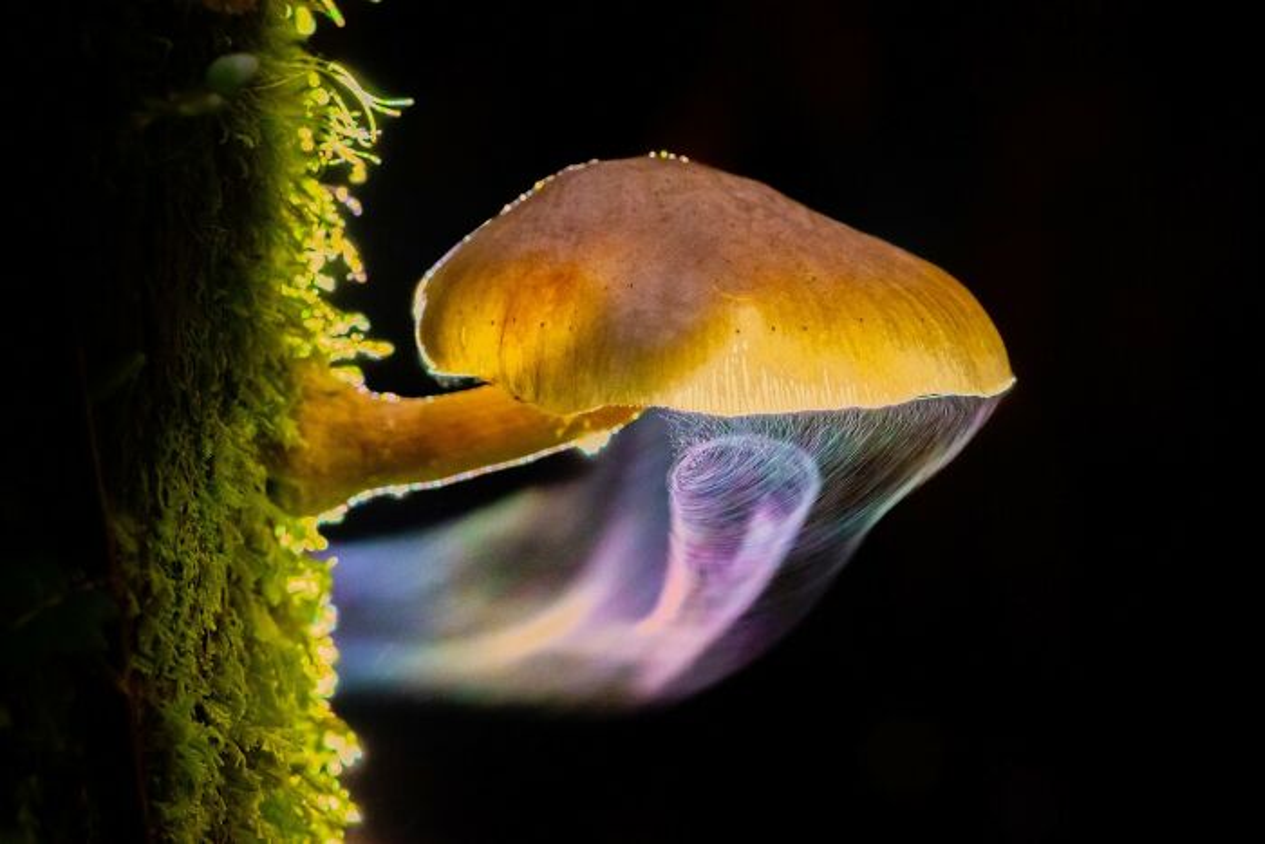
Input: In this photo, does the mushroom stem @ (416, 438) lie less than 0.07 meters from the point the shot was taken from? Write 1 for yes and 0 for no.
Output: 0
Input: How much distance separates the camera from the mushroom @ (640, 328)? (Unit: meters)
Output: Somewhere near 0.089 meters.
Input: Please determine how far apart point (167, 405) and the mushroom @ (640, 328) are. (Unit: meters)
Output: Roughly 0.033 meters.
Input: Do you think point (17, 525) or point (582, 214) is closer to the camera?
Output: Going with point (17, 525).
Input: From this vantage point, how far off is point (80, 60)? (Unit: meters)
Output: Looks like 0.077 meters.
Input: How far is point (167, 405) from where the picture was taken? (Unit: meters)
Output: 0.091 meters.
